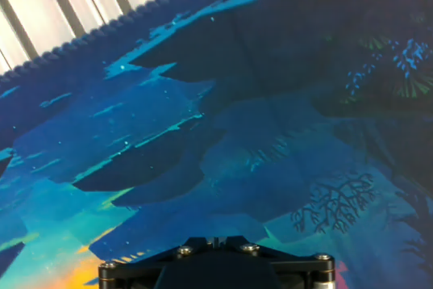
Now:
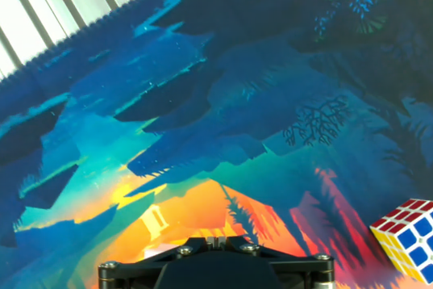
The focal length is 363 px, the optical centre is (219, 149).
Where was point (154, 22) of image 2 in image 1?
[135, 59]
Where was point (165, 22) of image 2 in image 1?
[151, 61]
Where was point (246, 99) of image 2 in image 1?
[249, 171]
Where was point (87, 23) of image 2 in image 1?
[40, 53]
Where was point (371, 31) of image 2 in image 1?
[414, 96]
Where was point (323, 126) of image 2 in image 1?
[340, 210]
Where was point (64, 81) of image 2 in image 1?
[6, 133]
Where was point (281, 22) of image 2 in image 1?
[304, 73]
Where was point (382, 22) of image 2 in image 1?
[429, 84]
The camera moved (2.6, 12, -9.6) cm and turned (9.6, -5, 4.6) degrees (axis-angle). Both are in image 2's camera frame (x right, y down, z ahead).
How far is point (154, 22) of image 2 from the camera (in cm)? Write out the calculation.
In image 1: (135, 59)
Lens distortion: small
With the camera's turn undone = (135, 59) rotated by (-9.6, 5, -4.6) degrees = (165, 128)
Shift in y = 128 − 22 = 106 px
Pixels from centre = 128 − 149 = -21 px
Depth = (focal length × move down − pixels from centre × move ahead) / shift = (363 × 12 − (-21) × (-9.6)) / 106 = (4356 − 201.6) / 106 = 4154.4 / 106 = 39.2 cm
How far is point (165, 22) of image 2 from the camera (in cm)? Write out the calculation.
In image 1: (151, 61)
Lens distortion: small
With the camera's turn undone = (151, 61) rotated by (-9.6, 5, -4.6) degrees = (180, 128)
Shift in y = 128 − 22 = 106 px
Pixels from centre = 128 − 149 = -21 px
Depth = (focal length × move down − pixels from centre × move ahead) / shift = (363 × 12 − (-21) × (-9.6)) / 106 = (4356 − 201.6) / 106 = 4154.4 / 106 = 39.2 cm
